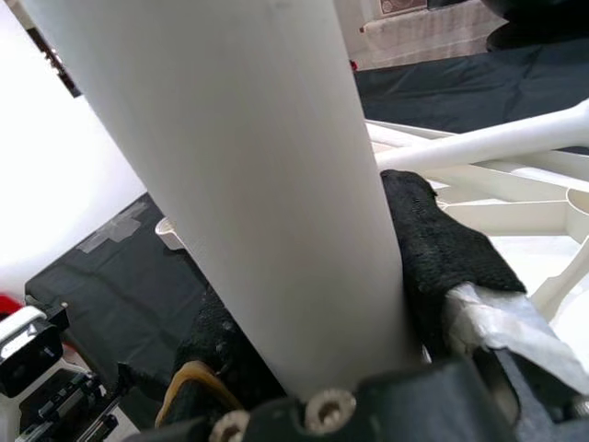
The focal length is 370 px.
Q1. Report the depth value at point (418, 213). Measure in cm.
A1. approx. 7.1 centimetres

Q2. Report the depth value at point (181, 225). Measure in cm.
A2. approx. 6.4 centimetres

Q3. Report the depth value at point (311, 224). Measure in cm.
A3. approx. 6.0 centimetres

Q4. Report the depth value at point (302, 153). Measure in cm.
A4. approx. 6.1 centimetres

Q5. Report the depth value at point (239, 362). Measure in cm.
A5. approx. 6.3 centimetres

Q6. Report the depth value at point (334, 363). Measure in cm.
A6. approx. 6.2 centimetres

